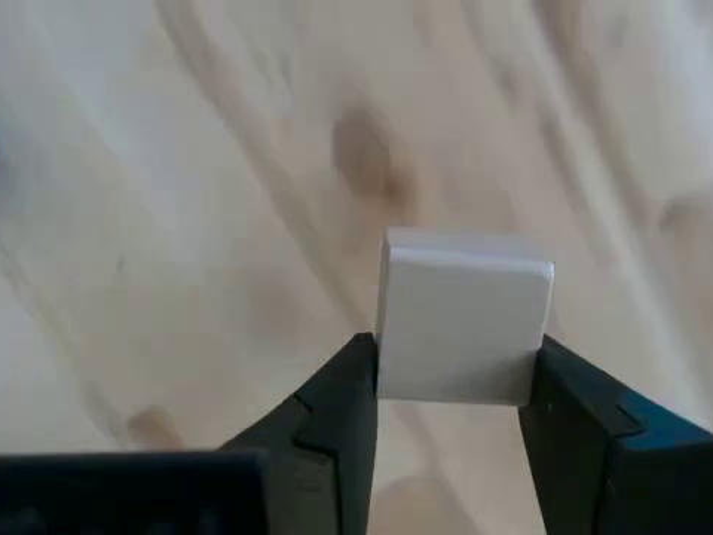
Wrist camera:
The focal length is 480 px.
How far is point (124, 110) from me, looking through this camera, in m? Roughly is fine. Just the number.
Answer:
0.15
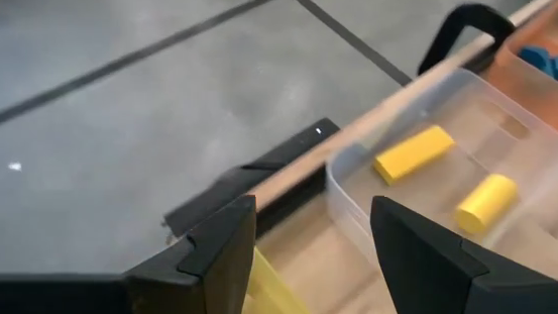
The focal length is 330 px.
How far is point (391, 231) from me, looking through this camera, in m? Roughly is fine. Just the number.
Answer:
0.09
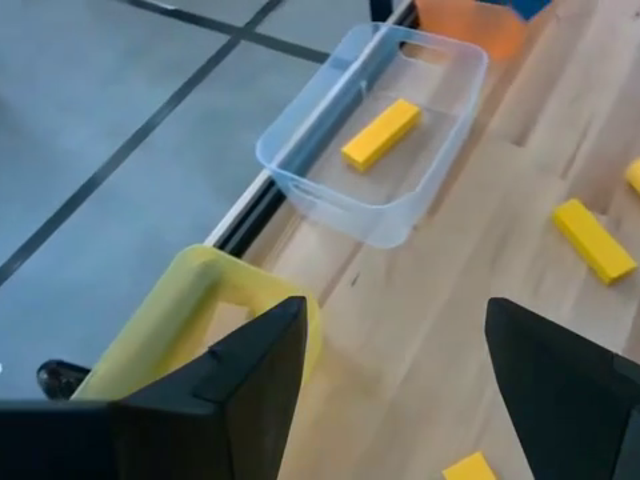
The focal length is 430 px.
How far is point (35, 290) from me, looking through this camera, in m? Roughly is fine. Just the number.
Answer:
1.60
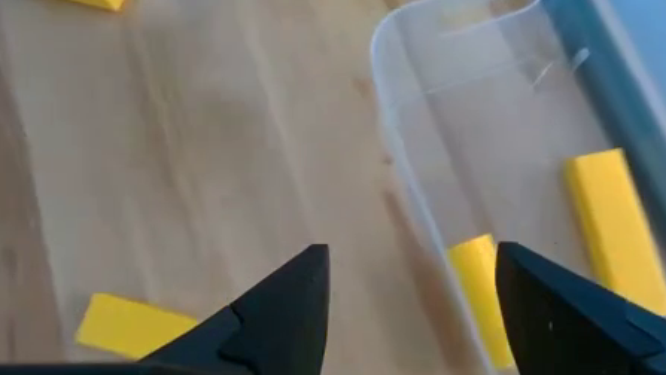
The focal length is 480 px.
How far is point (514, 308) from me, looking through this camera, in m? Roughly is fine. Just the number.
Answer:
0.09
